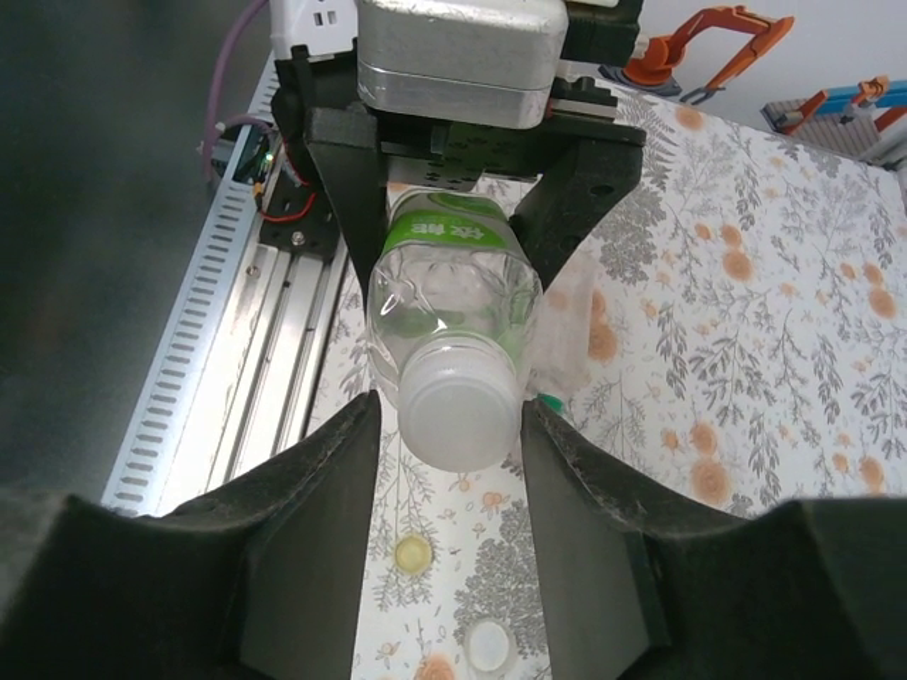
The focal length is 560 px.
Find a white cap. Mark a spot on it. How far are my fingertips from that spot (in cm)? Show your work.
Where the fingertips would meet: at (449, 409), depth ≈ 14.9 cm
White cap: at (461, 395), depth ≈ 14.0 cm
Ahead = object depth − fingertip depth = 14.0 − 14.9 = -0.9 cm
Right of the fingertips ≈ 0.3 cm
Down from the fingertips ≈ -0.5 cm
Total distance = √(ahead² + right² + down²) = √((-0.9)² + 0.3² + (-0.5)²) = 1.1 cm
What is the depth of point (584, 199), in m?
0.183
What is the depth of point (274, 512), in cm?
7.2
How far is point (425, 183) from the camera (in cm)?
23.4
